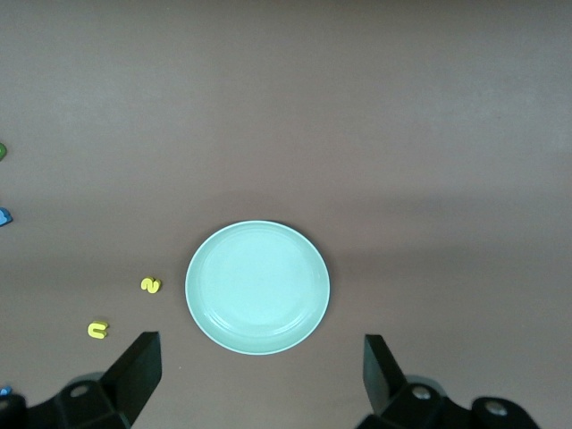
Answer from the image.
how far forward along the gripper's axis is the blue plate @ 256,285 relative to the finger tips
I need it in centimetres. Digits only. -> 32.7
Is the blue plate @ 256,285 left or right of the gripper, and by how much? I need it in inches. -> left by 1.2
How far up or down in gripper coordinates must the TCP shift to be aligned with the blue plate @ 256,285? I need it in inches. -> down by 3.1
